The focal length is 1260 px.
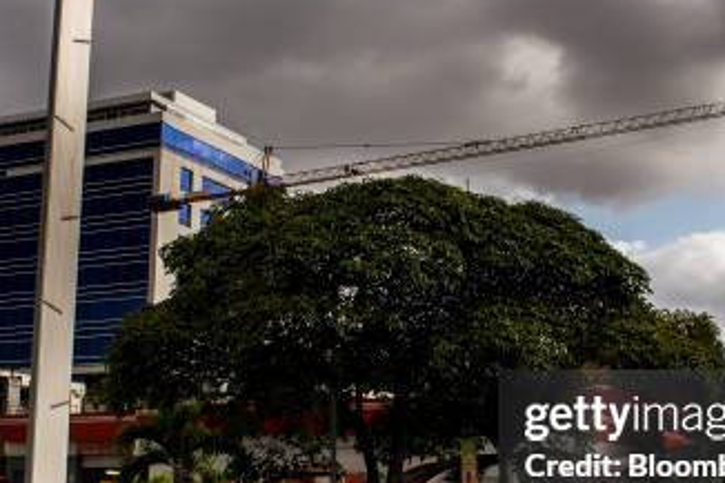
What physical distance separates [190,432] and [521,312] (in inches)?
496

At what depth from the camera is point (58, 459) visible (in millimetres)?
30307

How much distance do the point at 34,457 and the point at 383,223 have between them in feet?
46.6

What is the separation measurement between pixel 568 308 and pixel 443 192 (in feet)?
9.22

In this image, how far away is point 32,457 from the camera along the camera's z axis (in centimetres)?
2974

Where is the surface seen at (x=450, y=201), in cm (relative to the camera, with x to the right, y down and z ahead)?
(139, -63, 1993)

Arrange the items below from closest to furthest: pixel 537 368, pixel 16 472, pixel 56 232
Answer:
pixel 537 368 → pixel 56 232 → pixel 16 472

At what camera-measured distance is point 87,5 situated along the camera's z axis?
3230 centimetres

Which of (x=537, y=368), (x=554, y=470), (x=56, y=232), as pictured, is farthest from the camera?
(x=56, y=232)

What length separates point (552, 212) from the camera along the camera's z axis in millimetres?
21356

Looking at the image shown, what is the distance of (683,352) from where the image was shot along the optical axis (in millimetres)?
20783

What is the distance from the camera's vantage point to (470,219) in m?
19.9

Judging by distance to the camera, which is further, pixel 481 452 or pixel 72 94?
pixel 72 94

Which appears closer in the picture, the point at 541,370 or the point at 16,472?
the point at 541,370

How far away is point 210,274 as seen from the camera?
68.5 ft

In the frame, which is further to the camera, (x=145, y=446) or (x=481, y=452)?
(x=145, y=446)

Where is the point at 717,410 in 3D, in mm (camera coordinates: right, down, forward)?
(6278, 2991, 22110)

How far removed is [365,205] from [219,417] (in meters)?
5.78

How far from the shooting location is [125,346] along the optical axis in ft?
70.0

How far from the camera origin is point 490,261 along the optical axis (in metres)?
19.5

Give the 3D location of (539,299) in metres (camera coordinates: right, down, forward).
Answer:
(2.84, 0.93, 20.19)

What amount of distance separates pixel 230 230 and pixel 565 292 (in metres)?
5.74

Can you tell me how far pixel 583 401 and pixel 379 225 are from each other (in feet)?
16.2
